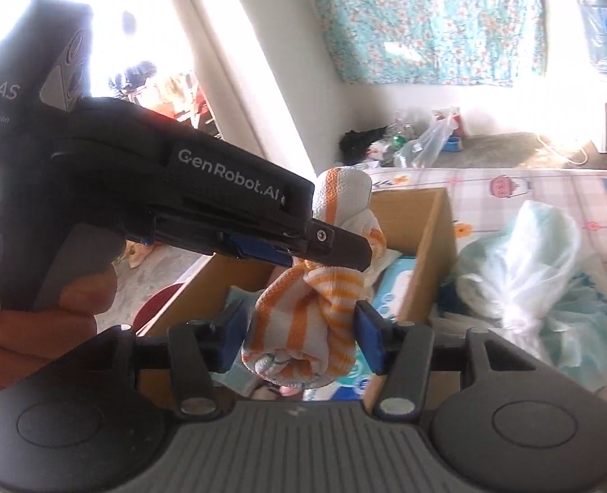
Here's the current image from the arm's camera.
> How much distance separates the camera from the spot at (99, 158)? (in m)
0.08
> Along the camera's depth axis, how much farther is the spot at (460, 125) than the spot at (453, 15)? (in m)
0.39
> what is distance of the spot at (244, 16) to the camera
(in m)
1.29
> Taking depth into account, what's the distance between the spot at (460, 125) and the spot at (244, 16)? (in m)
1.28
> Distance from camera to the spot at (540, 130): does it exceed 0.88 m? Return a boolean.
True
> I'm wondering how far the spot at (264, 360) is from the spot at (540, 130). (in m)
1.97
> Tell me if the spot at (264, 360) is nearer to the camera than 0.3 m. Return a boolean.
True
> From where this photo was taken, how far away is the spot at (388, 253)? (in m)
0.46
